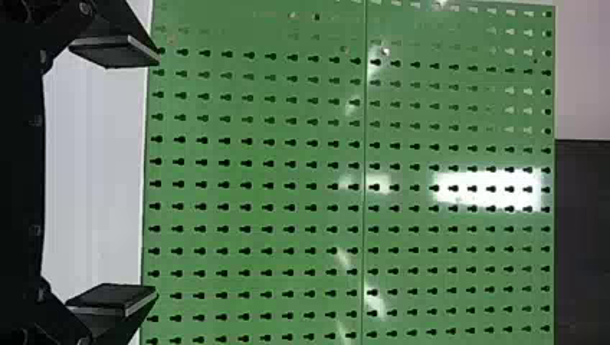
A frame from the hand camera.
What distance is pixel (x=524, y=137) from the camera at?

773 millimetres

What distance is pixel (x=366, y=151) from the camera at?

732 millimetres

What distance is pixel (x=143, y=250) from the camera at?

678 millimetres

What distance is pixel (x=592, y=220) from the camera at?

915 millimetres

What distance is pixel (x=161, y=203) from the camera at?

683 millimetres

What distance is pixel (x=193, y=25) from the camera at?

698 millimetres

